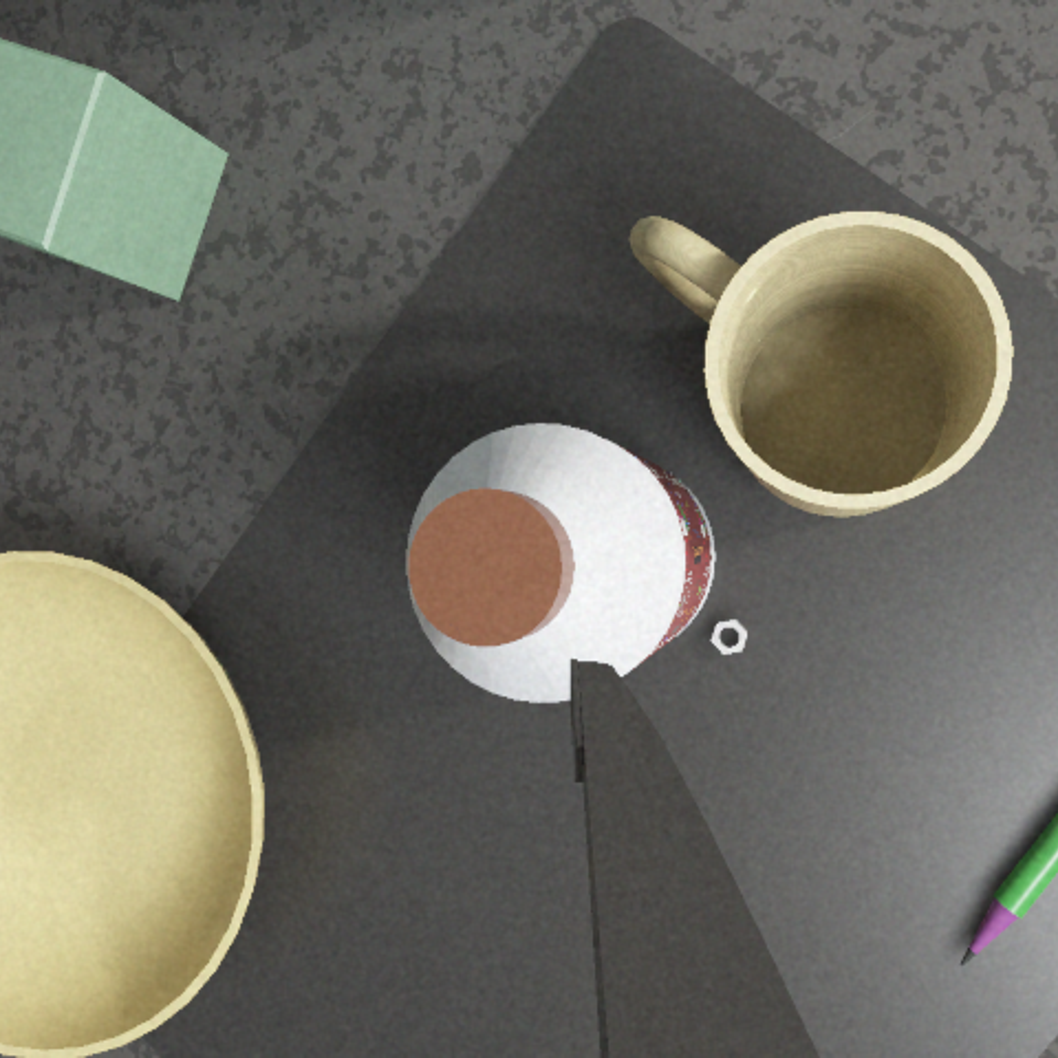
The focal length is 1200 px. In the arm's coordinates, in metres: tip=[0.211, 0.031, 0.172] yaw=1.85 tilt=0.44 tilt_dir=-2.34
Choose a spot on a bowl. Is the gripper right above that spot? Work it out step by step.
Bowl: pixel (40, 805)
Where the gripper would land: (446, 618)
Error right in the image ~ -0.193 m
Error up in the image ~ -0.082 m
Image right, in the arm's axes = (cos(yaw), sin(yaw)) = (cos(1.85), sin(1.85)) = (-0.276, 0.961)
Image up, in the arm's axes = (-sin(yaw), cos(yaw)) = (-0.961, -0.276)
Move = error right * image right + error up * image up = -0.193 * (-0.276, 0.961) + (-0.082) * (-0.961, -0.276) = (0.132, -0.163) m
Goal = tip + move = (0.211, 0.031) + (0.132, -0.163) = (0.343, -0.132) m
Distance to move = sqrt(0.132**2 + (-0.163)**2) = 0.210 m
Lined up (within 0.02 m)? 0.210 >= 0.02, so no
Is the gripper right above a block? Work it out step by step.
Block: pixel (40, 155)
Where the gripper would land: (446, 618)
Error right in the image ~ -0.147 m
Error up in the image ~ 0.121 m
Image right, in the arm's axes = (cos(yaw), sin(yaw)) = (cos(1.85), sin(1.85)) = (-0.276, 0.961)
Image up, in the arm's axes = (-sin(yaw), cos(yaw)) = (-0.961, -0.276)
Move = error right * image right + error up * image up = -0.147 * (-0.276, 0.961) + 0.121 * (-0.961, -0.276) = (-0.076, -0.175) m
Goal = tip + move = (0.211, 0.031) + (-0.076, -0.175) = (0.135, -0.144) m
Distance to move = sqrt((-0.076)**2 + (-0.175)**2) = 0.191 m
Lined up (within 0.02 m)? 0.191 >= 0.02, so no
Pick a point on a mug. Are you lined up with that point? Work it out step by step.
Mug: pixel (843, 353)
Where the gripper would land: (446, 618)
Error right in the image ~ 0.077 m
Error up in the image ~ 0.072 m
Image right, in the arm's axes = (cos(yaw), sin(yaw)) = (cos(1.85), sin(1.85)) = (-0.276, 0.961)
Image up, in the arm's axes = (-sin(yaw), cos(yaw)) = (-0.961, -0.276)
Move = error right * image right + error up * image up = 0.077 * (-0.276, 0.961) + 0.072 * (-0.961, -0.276) = (-0.090, 0.054) m
Goal = tip + move = (0.211, 0.031) + (-0.090, 0.054) = (0.121, 0.085) m
Distance to move = sqrt((-0.090)**2 + 0.054**2) = 0.105 m
Lined up (within 0.02 m)? 0.105 >= 0.02, so no
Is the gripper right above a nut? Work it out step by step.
Nut: pixel (717, 638)
Where the gripper would land: (446, 618)
Error right in the image ~ 0.041 m
Error up in the image ~ -0.015 m
Image right, in the arm's axes = (cos(yaw), sin(yaw)) = (cos(1.85), sin(1.85)) = (-0.276, 0.961)
Image up, in the arm's axes = (-sin(yaw), cos(yaw)) = (-0.961, -0.276)
Move = error right * image right + error up * image up = 0.041 * (-0.276, 0.961) + (-0.015) * (-0.961, -0.276) = (0.003, 0.044) m
Goal = tip + move = (0.211, 0.031) + (0.003, 0.044) = (0.214, 0.075) m
Distance to move = sqrt(0.003**2 + 0.044**2) = 0.044 m
Lined up (within 0.02 m)? 0.044 >= 0.02, so no
